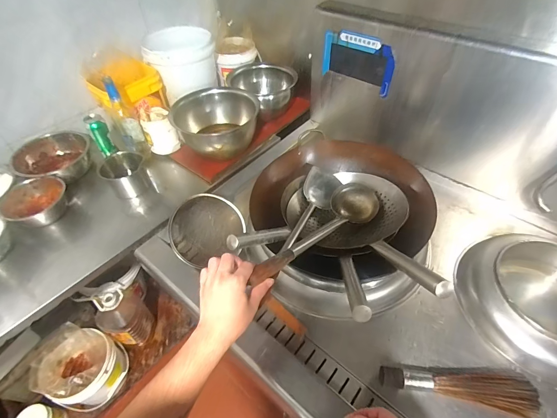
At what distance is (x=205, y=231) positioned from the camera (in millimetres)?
910

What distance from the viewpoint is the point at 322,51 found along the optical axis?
1031 millimetres

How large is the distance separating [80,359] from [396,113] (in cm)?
157.1

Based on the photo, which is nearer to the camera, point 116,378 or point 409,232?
point 409,232

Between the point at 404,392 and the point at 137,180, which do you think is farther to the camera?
the point at 137,180

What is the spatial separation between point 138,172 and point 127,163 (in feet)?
0.316

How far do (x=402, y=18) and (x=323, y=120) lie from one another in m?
0.439

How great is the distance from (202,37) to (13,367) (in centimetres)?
140.1

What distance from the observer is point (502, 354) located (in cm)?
68.7

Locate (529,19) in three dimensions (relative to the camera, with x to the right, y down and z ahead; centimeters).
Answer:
(155.5, -116.7, 185.7)

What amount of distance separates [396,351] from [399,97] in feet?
2.470

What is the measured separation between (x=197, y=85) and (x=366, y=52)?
622 mm

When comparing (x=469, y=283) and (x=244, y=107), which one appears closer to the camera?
(x=469, y=283)

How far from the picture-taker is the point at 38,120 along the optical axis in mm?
1067

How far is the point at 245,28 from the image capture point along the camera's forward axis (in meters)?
1.277

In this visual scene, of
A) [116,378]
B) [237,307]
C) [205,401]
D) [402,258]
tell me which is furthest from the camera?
[205,401]

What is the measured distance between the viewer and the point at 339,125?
3.872 feet

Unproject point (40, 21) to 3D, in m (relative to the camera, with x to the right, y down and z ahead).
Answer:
(-0.750, -0.590, 0.948)

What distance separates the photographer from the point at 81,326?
1.183 m

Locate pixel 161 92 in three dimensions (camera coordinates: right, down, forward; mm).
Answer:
(-435, -435, 1120)

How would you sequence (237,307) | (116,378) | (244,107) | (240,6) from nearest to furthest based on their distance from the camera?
1. (237,307)
2. (244,107)
3. (116,378)
4. (240,6)

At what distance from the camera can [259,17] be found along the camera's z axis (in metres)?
1.471

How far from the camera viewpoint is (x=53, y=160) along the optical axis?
1.123 metres
